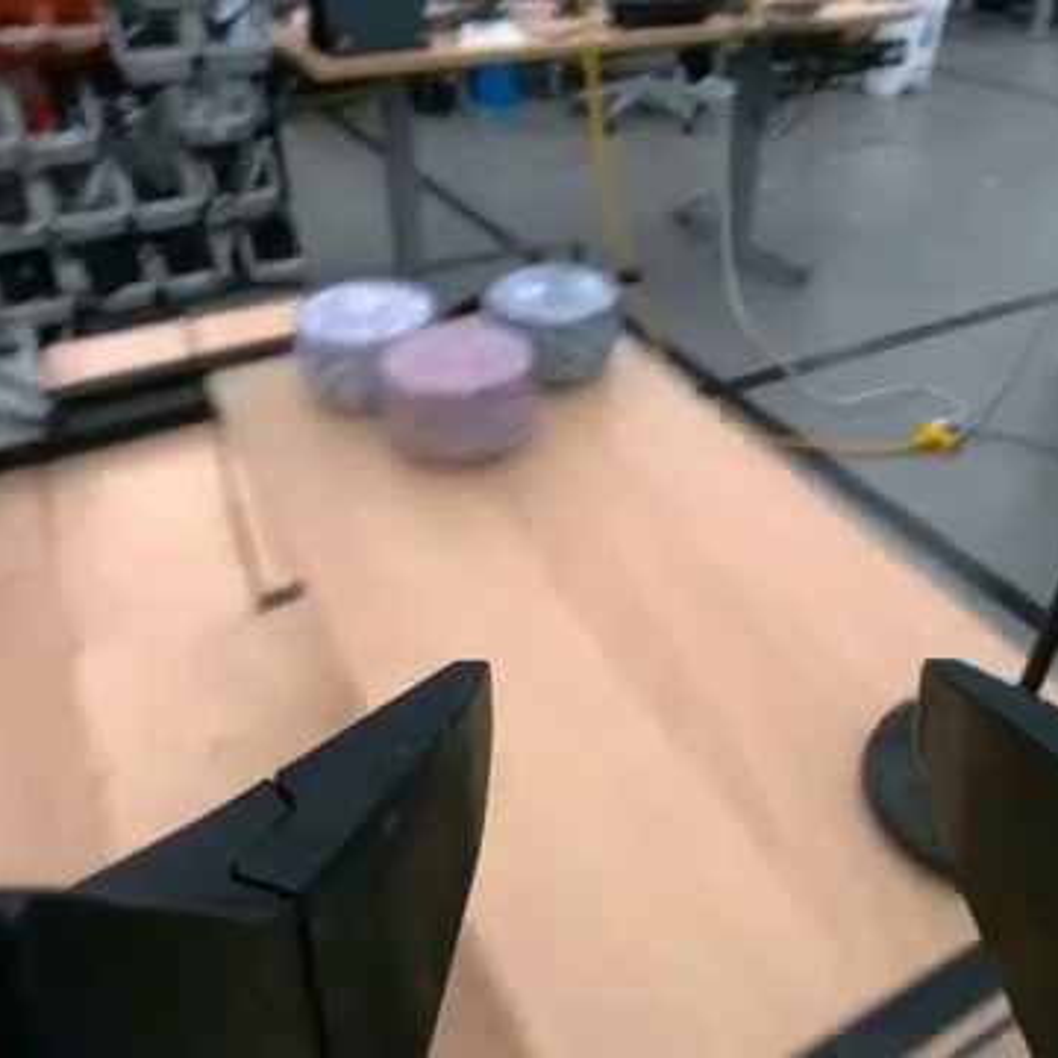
I'm wondering whether the purple patterned holder is less wide than 4 centimetres.
[1] No
[2] Yes
1
